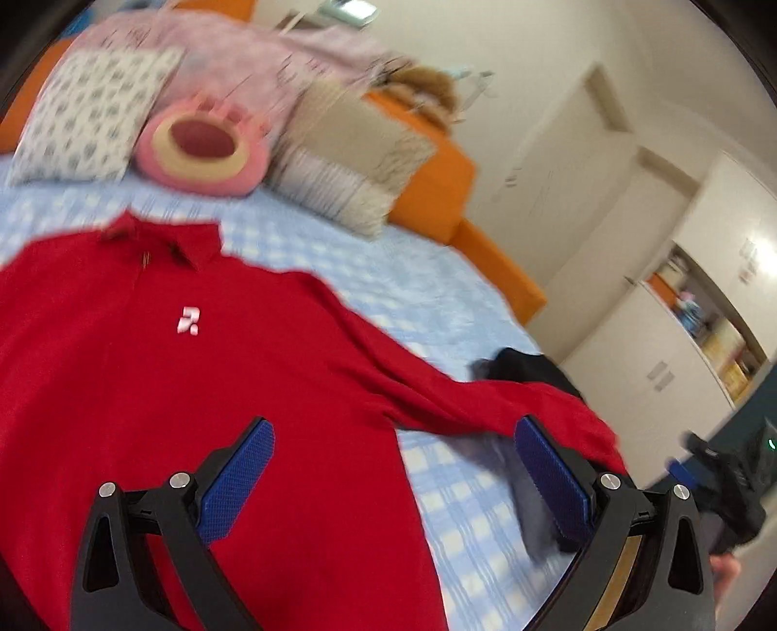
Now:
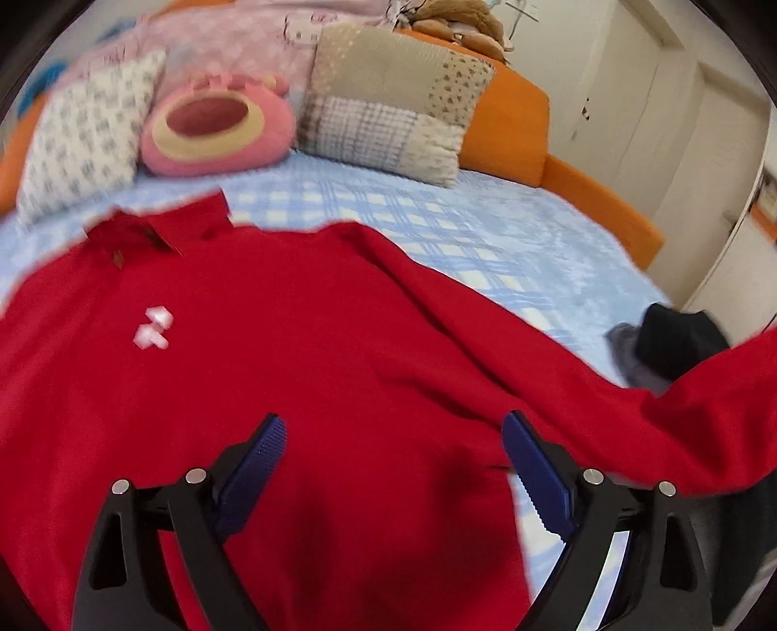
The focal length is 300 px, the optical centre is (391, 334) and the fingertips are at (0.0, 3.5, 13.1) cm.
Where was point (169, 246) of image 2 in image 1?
[189, 262]
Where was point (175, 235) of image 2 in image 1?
[193, 253]
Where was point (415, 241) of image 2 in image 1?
[342, 289]
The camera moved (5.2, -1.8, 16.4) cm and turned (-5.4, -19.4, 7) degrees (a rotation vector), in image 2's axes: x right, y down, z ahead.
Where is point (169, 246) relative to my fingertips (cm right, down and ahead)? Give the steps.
Same point in image 1: (189, 262)
Lens distortion: large, but it mostly cancels out here
Without the rotation = (189, 262) rotated by (5.4, 19.4, -7) degrees = (303, 261)
Parallax in x = 303 - 169 = 134 px
Pixels from centre = 303 - 391 = -88 px
Depth = (focal length × move right - pixels from centre × move ahead) / parallax = (300 × 5.2 - (-88) × 16.4) / 134 = (1560 - (-1443.2)) / 134 = 3003.2 / 134 = 22.4 cm
Right of the camera ≈ -21.9 cm
Down from the camera ≈ -8.7 cm
Offset = (right, down, depth) - fingertips = (-21.9, -8.7, 22.4) - (0.0, 3.5, 13.1) = (-21.9, -12.2, 9.3) cm
Would the fingertips close on that exact spot? no
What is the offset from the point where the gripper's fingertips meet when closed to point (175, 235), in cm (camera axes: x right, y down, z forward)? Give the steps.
Same point in image 1: (193, 253)
Lens distortion: large, but it mostly cancels out here
Without the rotation = (193, 253) rotated by (5.4, 19.4, -7) degrees = (305, 252)
Parallax in x = 305 - 175 = 130 px
Pixels from centre = 305 - 391 = -86 px
Depth = (focal length × move right - pixels from centre × move ahead) / parallax = (300 × 5.2 - (-86) × 16.4) / 130 = (1560 - (-1410.4)) / 130 = 2970.4 / 130 = 22.8 cm
Right of the camera ≈ -21.6 cm
Down from the camera ≈ -9.9 cm
Offset = (right, down, depth) - fingertips = (-21.6, -9.9, 22.8) - (0.0, 3.5, 13.1) = (-21.6, -13.4, 9.7) cm
Would the fingertips close on that exact spot? no
